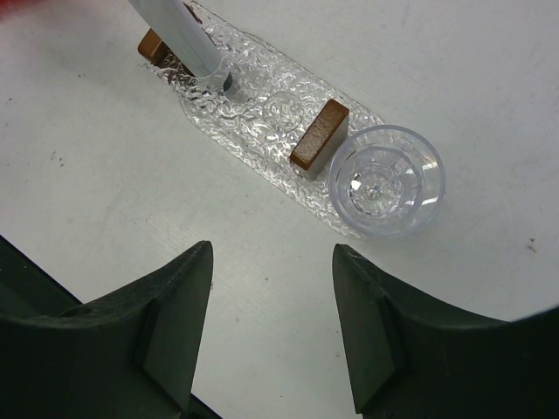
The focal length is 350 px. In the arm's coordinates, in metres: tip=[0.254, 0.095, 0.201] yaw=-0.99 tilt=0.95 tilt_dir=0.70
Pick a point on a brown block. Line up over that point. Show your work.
Brown block: at (325, 135)
Going straight down, the gripper lands at: (306, 241)
Gap right in the image ≈ 0.021 m
Gap up in the image ≈ 0.084 m
Image right, in the arm's axes = (cos(yaw), sin(yaw)) = (cos(-0.99), sin(-0.99)) = (0.549, -0.836)
Image up, in the arm's axes = (-sin(yaw), cos(yaw)) = (0.836, 0.549)
Move = gap right × image right + gap up × image up = 0.021 × (0.549, -0.836) + 0.084 × (0.836, 0.549) = (0.082, 0.029) m
New position = tip + move = (0.254, 0.095) + (0.082, 0.029) = (0.336, 0.124) m
Length of the move = √(0.082² + 0.029²) = 0.087 m
Lined up already (within 0.02 m)? 0.087 ≥ 0.02, so no
